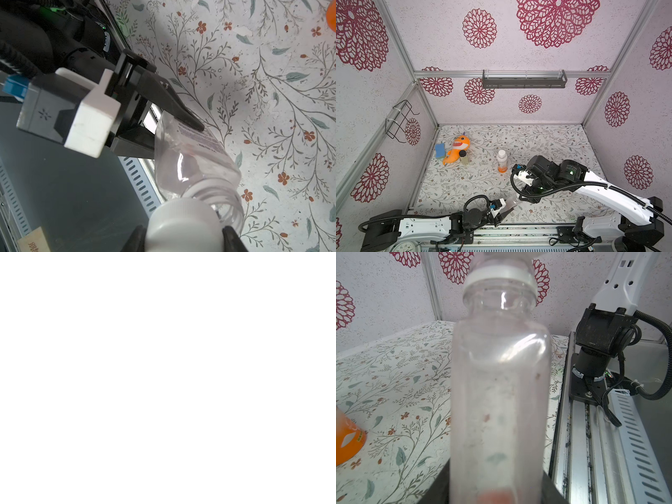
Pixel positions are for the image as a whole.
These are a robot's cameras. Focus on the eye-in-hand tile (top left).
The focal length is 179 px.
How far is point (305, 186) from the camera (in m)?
0.282
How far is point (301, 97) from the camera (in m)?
0.278
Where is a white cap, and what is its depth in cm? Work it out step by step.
Pixel: (184, 245)
Opposite edges: (145, 241), (223, 241)
Size in the image = 223 - 145 = 78 px
Actual size ≈ 3.5 cm
Depth = focal length * actual size / size in the image = 179 * 3.5 / 78 = 8.0 cm
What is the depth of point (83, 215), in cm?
41.7
